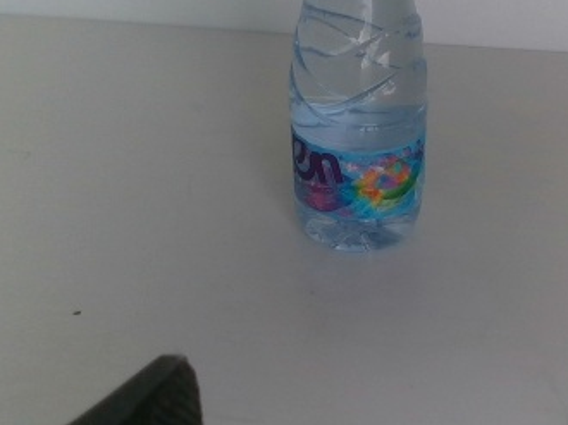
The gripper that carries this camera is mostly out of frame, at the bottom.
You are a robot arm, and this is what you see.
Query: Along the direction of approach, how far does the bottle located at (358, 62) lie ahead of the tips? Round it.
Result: ~24 centimeters
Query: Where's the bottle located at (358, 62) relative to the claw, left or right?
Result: left
